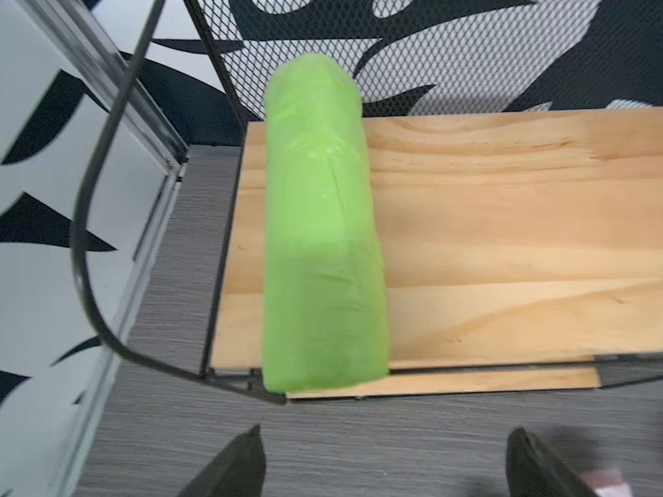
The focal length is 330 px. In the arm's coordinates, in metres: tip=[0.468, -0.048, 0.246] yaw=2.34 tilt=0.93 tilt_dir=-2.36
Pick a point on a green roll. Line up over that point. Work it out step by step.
Green roll: pixel (325, 297)
Going straight down, the gripper lands at: (384, 446)
Gap right in the image ≈ -0.021 m
Gap up in the image ≈ 0.051 m
Image right, in the arm's axes = (cos(yaw), sin(yaw)) = (cos(2.34), sin(2.34)) = (-0.696, 0.718)
Image up, in the arm's axes = (-sin(yaw), cos(yaw)) = (-0.718, -0.696)
Move = gap right × image right + gap up × image up = -0.021 × (-0.696, 0.718) + 0.051 × (-0.718, -0.696) = (-0.022, -0.051) m
New position = tip + move = (0.468, -0.048) + (-0.022, -0.051) = (0.446, -0.099) m
Distance to move = √((-0.022)² + (-0.051)²) = 0.056 m
Lined up before the move (within 0.02 m)? 0.056 ≥ 0.02, so no
